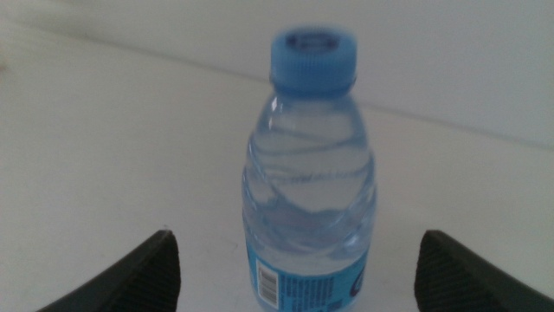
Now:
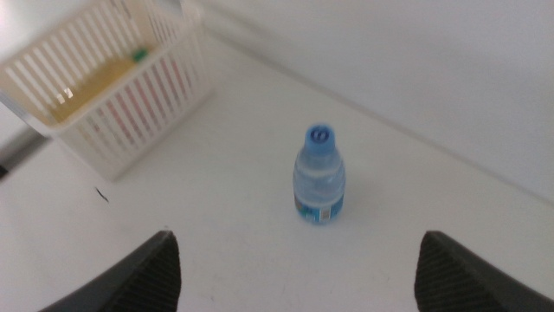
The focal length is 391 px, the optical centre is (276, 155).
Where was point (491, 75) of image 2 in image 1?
out of view
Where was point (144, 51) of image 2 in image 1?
out of view
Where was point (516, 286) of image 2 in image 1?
on the gripper
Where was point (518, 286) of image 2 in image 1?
on the gripper
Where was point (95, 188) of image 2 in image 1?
out of view
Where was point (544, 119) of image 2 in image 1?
out of view
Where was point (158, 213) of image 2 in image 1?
out of view
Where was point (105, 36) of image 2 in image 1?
out of view
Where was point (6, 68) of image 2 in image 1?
out of view
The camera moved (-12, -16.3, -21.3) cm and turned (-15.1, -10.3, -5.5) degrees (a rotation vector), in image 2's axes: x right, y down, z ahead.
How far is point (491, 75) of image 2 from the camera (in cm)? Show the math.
Match in image 1: out of view, so can't triangulate
Estimated depth ≈ 44.7 cm
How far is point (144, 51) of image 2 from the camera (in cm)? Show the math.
Match in image 1: out of view, so can't triangulate
Estimated depth ≈ 69.6 cm
